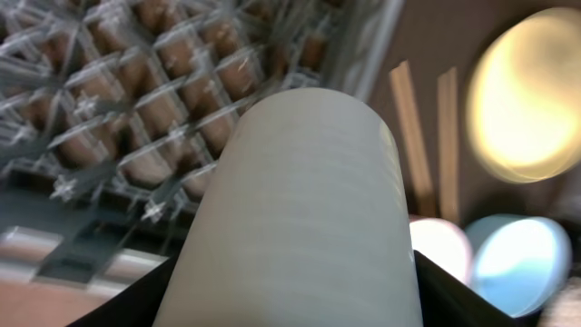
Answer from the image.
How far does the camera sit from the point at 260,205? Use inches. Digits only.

2.8

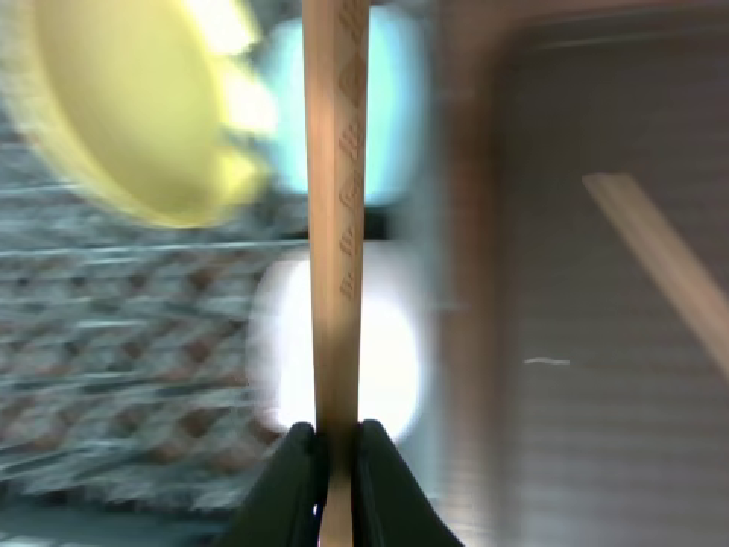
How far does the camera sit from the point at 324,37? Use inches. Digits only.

2.4

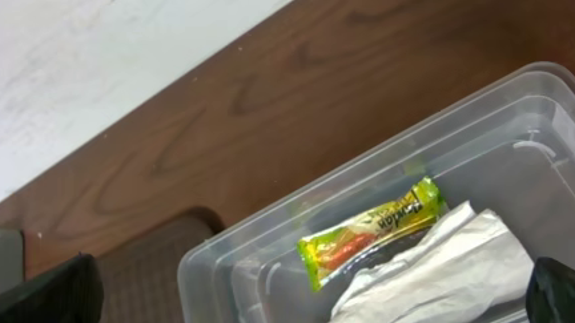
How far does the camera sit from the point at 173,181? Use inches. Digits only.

20.9

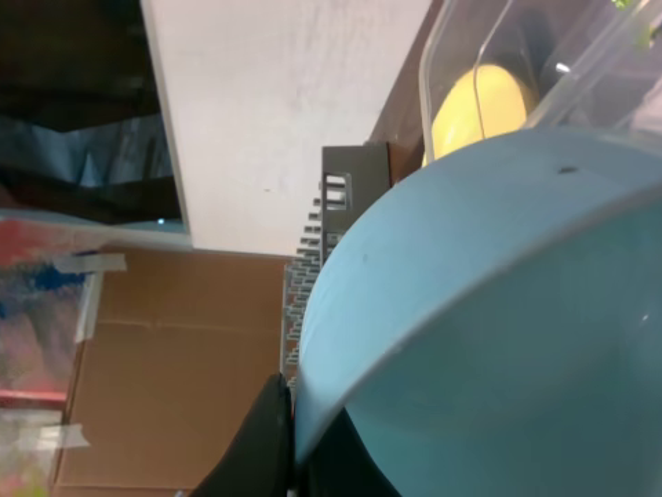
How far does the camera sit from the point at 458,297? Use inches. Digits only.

2.5

